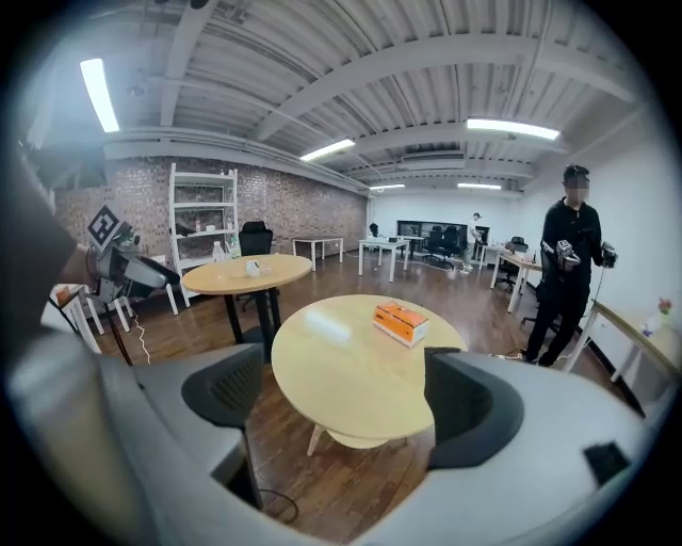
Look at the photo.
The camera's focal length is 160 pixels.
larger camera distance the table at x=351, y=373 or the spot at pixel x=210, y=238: the spot at pixel x=210, y=238
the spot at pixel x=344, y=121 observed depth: 2.24 m
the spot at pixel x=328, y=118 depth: 2.18 m
